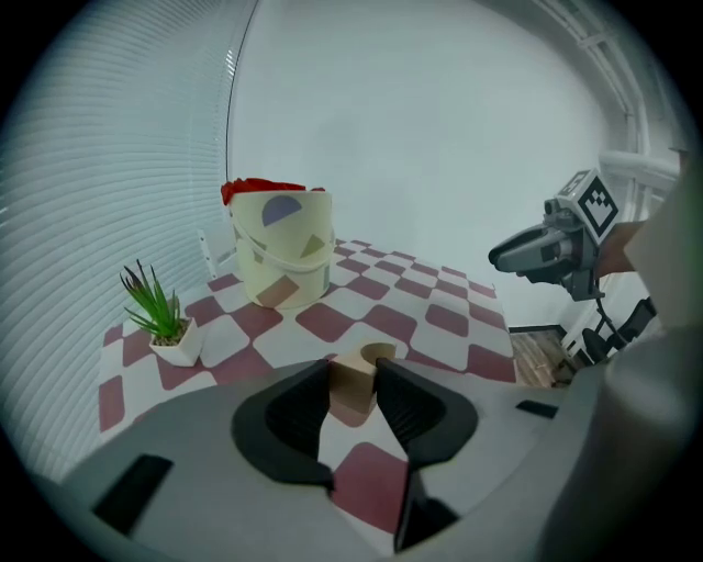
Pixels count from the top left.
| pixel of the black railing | Not in frame. |
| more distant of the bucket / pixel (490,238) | Pixel (490,238). |
